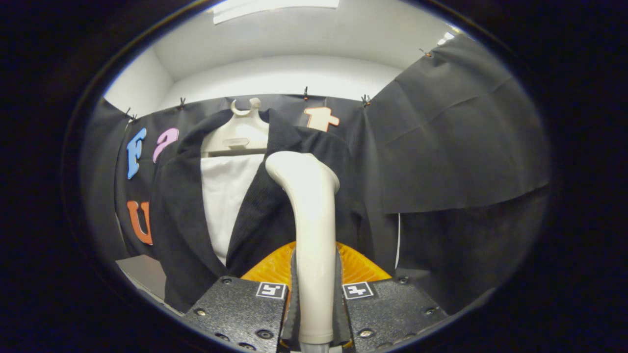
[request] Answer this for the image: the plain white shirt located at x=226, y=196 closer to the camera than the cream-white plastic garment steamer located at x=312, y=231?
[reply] No.
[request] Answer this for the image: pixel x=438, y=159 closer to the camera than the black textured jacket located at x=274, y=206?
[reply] No.
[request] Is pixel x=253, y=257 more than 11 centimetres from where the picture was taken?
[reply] Yes.
